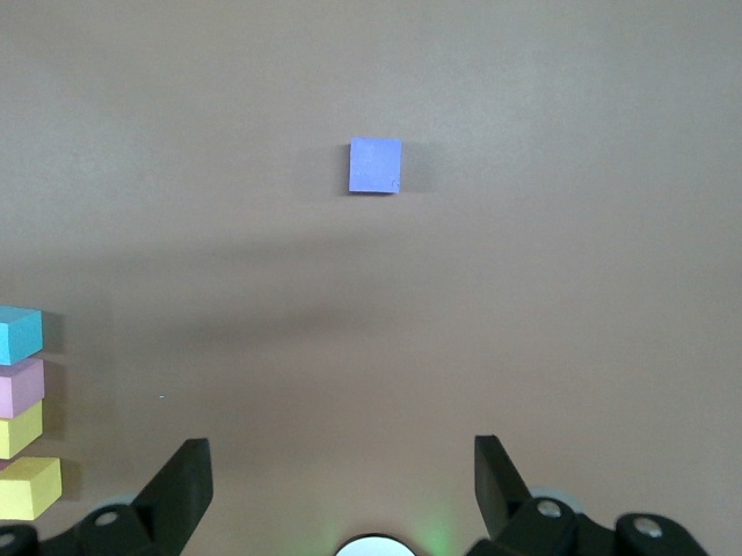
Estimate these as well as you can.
Prompt: Seen from the camera, in which direction would pushing the pink block at (21, 379) sideways first bring it nearer to the purple cube at (375, 156): right or left?
Response: right

Prompt: If the arm swaps the places of the yellow block at (31, 480) and the purple cube at (375, 156), which way does the yellow block at (31, 480) travel in the image, left or right?
Response: right

Prompt: With pixel x increasing to the right, is the pink block at (21, 379)'s x-coordinate minus the image centre's x positive or negative?
Response: negative

Prompt: When the yellow block at (31, 480) is dragged toward the photo's centre, which side of it trails, right or left?
Response: left

